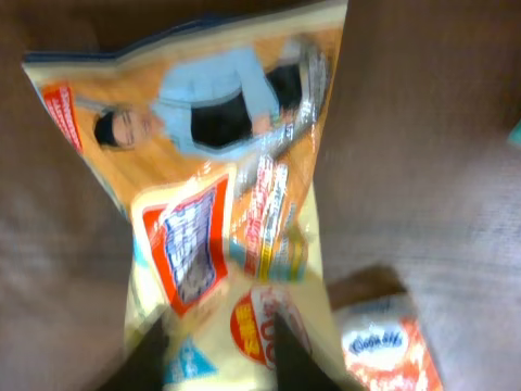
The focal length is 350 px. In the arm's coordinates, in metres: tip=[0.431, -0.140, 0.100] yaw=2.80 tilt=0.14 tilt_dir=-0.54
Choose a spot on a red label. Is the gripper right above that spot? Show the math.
Red label: at (59, 99)
Spot straight below the gripper: (244, 198)
Error right in the image ≈ -0.079 m
Error up in the image ≈ 0.045 m
Image right, in the arm's axes = (cos(yaw), sin(yaw)) = (cos(2.80), sin(2.80)) = (-0.942, 0.335)
Image up, in the arm's axes = (-sin(yaw), cos(yaw)) = (-0.335, -0.942)
Move = error right × image right + error up × image up = -0.079 × (-0.942, 0.335) + 0.045 × (-0.335, -0.942) = (0.059, -0.069) m
Target = tip + move = (0.431, -0.140) + (0.059, -0.069) = (0.490, -0.209) m
Length of the move = √(0.059² + (-0.069)²) = 0.091 m
Lined up (within 0.02 m)? 0.091 ≥ 0.02, so no
